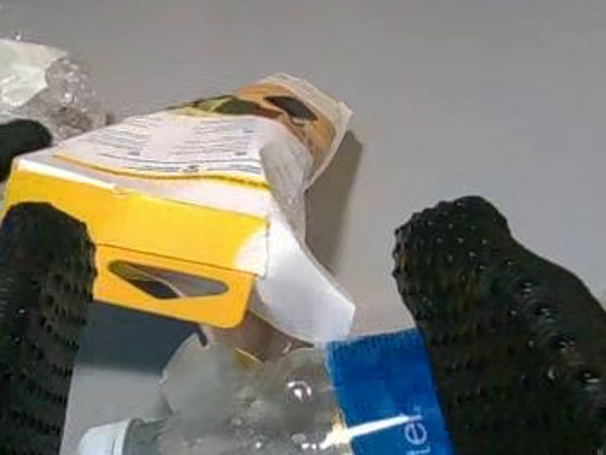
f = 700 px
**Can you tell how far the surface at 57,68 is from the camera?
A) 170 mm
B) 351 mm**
B

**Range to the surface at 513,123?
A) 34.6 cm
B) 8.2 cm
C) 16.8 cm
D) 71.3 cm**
A

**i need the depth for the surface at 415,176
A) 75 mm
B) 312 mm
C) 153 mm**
B

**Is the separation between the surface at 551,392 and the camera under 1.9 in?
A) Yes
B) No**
B

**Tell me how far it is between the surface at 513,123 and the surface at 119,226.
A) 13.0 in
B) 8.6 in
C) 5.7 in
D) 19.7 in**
B

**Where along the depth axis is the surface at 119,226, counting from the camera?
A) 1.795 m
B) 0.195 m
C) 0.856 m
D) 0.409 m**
B

